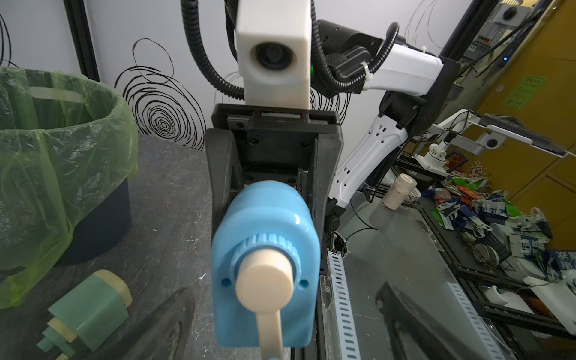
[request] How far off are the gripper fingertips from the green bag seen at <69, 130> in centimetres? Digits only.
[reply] 30.9
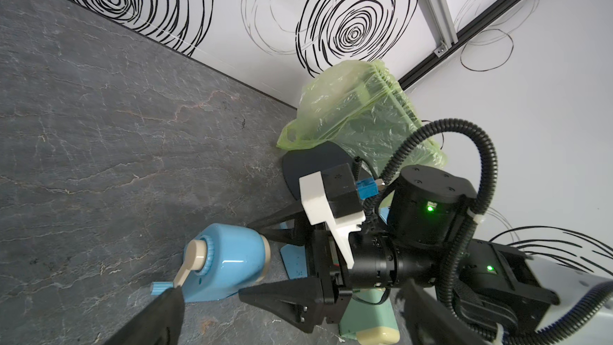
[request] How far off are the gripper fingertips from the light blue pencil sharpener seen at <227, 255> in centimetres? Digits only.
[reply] 14.0
